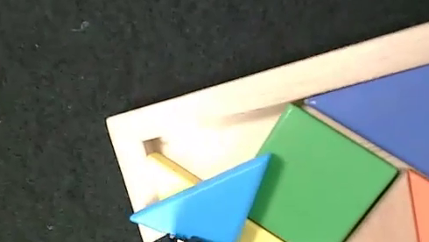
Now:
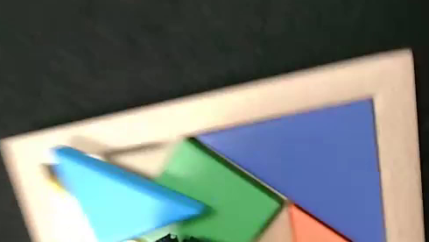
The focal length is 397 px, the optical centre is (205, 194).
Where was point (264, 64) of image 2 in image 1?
[371, 25]
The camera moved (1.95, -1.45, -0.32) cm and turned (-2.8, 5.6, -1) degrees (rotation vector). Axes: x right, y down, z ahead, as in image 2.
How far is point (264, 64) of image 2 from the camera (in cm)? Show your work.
In image 1: (371, 25)
Lens distortion: small
Corrected for the turn = (371, 25) rotated by (2.8, -5.6, 1) degrees = (333, 11)
Disparity in x = 333 - 264 = 69 px
Pixels from centre = 333 - 205 = 128 px
Depth = (focal length · move right - pixels from centre · move ahead) / disparity = (397 · 1.95 - 128 · (-0.32)) / 69 = (774.15 - (-40.96)) / 69 = 815.11 / 69 = 11.8 cm
